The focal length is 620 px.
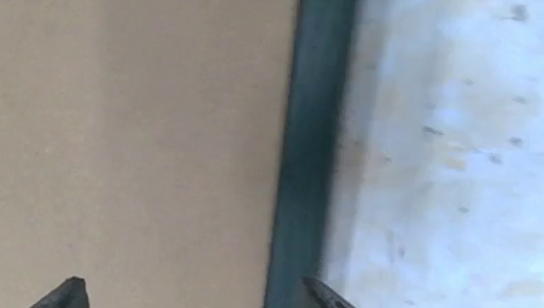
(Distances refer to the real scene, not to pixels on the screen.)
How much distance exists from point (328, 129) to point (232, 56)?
1.61 inches

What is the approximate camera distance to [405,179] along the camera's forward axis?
20.3cm

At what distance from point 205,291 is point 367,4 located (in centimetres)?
11.8

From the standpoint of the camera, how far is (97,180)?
0.769ft

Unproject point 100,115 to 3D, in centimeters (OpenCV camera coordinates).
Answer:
(-6.5, -1.4, 22.7)

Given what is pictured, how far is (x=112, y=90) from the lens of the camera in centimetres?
22.3

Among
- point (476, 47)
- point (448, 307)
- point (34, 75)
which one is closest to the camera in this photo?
point (476, 47)

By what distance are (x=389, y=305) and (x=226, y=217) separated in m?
0.07

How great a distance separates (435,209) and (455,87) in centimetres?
3.9

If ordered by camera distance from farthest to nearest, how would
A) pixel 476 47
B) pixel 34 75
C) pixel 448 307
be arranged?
pixel 34 75 → pixel 448 307 → pixel 476 47

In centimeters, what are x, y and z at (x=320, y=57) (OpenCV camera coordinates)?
(1.4, -3.0, 19.6)

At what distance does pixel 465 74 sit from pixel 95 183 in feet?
0.45

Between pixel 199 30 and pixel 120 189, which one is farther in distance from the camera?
pixel 120 189

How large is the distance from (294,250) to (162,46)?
0.08m

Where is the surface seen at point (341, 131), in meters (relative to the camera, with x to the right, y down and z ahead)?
(0.022, -0.007, 0.205)

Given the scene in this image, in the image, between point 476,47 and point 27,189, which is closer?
point 476,47

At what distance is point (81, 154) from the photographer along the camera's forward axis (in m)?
0.23

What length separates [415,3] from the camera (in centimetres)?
19.1

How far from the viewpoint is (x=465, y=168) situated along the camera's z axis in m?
0.20

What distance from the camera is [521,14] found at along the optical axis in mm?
184

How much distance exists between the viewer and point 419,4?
190 millimetres

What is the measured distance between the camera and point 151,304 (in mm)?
241

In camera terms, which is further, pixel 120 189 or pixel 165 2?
pixel 120 189
